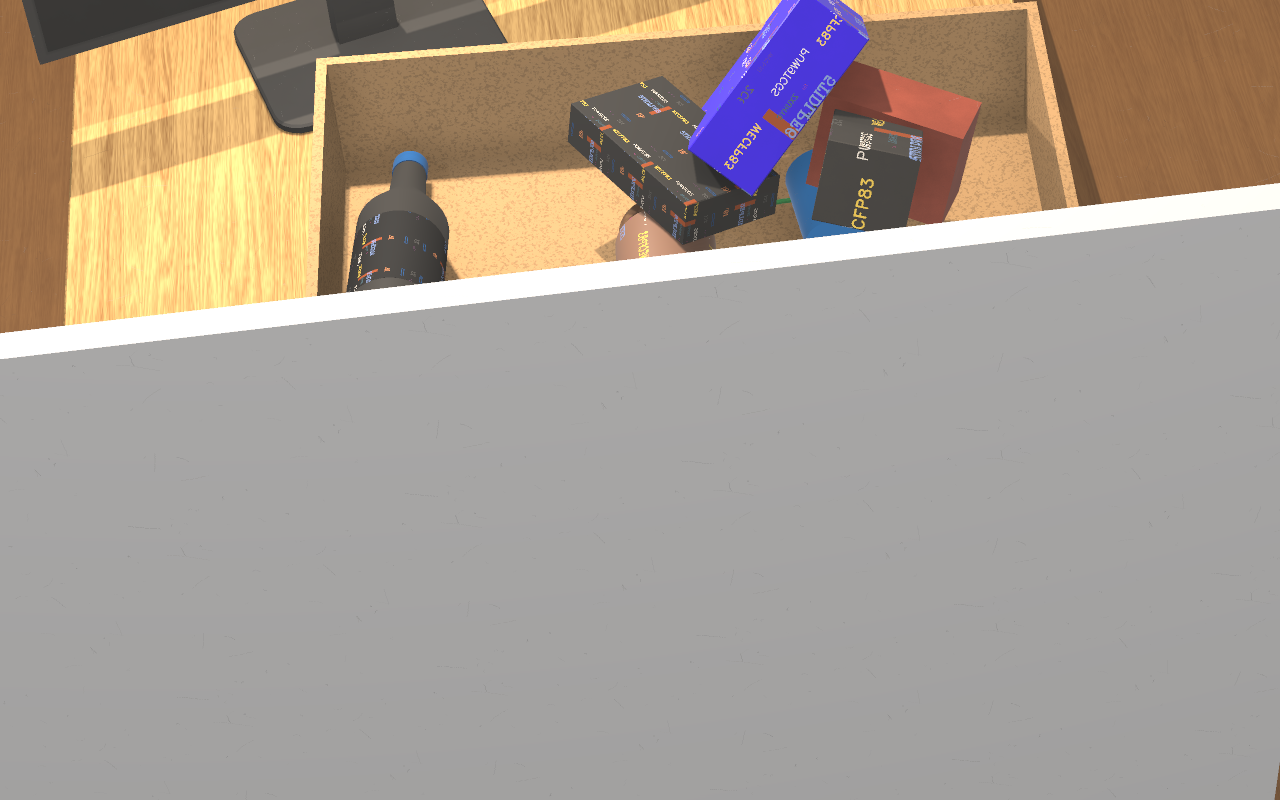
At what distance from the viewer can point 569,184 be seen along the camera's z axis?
259.9 cm

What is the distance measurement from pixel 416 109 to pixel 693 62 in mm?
237

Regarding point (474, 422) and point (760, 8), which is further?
point (760, 8)

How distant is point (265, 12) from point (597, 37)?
38.1 centimetres

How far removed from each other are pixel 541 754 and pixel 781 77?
644mm

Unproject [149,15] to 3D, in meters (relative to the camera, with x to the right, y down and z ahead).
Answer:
(-0.419, -0.329, 2.622)

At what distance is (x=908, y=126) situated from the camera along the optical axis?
2380 millimetres

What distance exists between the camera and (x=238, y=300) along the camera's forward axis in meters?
2.534

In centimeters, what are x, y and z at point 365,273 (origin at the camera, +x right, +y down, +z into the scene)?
(-21.3, -9.8, 237.6)

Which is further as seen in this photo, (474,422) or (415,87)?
(415,87)

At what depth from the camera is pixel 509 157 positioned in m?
2.627

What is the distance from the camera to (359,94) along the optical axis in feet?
8.437

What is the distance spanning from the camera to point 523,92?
2.578 m

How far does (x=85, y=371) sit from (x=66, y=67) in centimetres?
212.5

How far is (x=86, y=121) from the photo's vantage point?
2.701 m

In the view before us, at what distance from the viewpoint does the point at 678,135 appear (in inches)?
96.06

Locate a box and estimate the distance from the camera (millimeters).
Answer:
[776,88], 2362 millimeters
